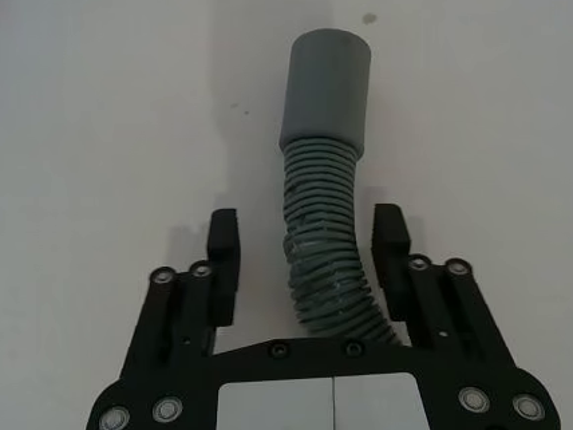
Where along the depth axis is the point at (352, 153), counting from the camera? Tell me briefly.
0.157 meters.
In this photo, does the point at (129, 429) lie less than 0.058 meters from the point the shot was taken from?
No.
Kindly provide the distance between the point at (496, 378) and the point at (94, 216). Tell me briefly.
It comes to 0.131 meters.
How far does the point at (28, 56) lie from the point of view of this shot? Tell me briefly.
0.187 meters from the camera.
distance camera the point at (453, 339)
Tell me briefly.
0.131 meters.
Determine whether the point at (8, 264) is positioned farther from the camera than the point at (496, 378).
Yes.
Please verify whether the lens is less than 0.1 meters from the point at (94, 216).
No.
